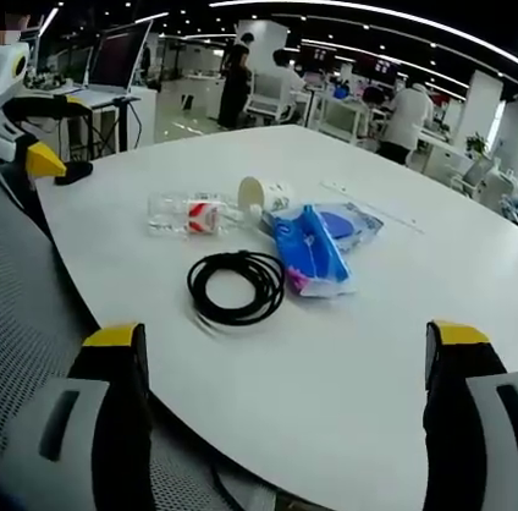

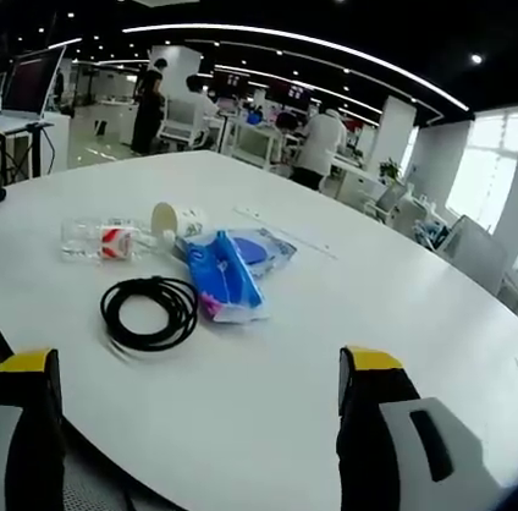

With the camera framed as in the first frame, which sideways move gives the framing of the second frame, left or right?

Right

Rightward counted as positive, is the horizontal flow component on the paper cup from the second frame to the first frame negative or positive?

Positive

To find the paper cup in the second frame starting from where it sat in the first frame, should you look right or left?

Left

